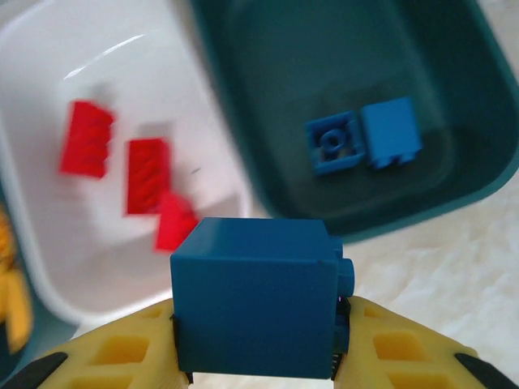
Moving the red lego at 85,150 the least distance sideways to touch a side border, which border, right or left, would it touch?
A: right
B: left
B
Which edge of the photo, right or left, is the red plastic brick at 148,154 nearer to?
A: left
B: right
A
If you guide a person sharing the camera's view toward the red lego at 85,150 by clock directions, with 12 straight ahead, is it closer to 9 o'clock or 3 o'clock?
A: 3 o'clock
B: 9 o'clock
B
